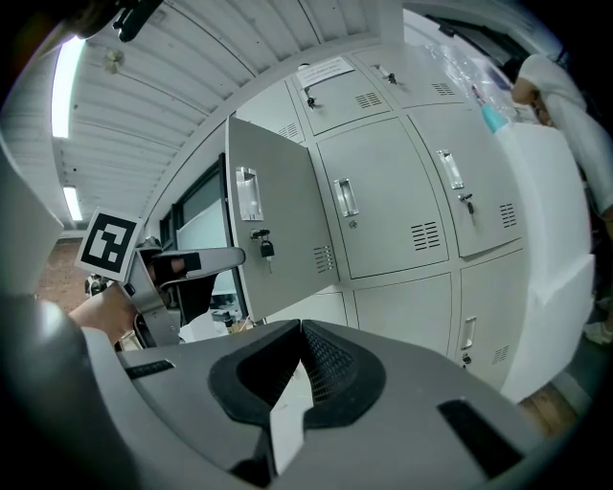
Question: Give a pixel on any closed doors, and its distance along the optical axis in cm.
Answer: <383, 201>, 33 centimeters

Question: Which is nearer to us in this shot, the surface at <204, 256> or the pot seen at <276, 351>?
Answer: Pot not visible

